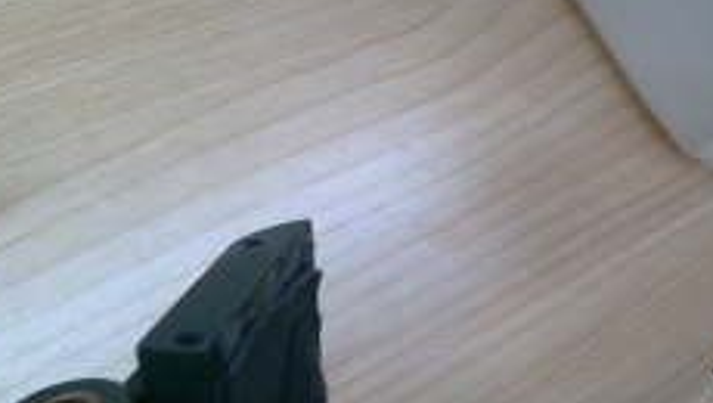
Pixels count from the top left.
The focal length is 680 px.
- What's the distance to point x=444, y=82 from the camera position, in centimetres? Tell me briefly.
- The range from the camera to point x=444, y=82 is 16.6cm.
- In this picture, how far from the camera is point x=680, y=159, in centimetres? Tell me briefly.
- Looking through the camera, point x=680, y=159 is about 16.2cm away.
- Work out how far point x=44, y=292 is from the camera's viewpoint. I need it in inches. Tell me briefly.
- Relative to the camera, point x=44, y=292 sits at a depth of 5.7in.
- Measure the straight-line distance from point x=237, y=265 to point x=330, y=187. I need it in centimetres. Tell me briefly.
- The real-world distance between point x=237, y=265 and point x=330, y=187 is approximately 6.7cm.
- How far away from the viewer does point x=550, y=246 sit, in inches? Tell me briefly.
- Seen from the camera, point x=550, y=246 lies at a depth of 6.0in.
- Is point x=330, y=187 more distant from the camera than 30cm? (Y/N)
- N
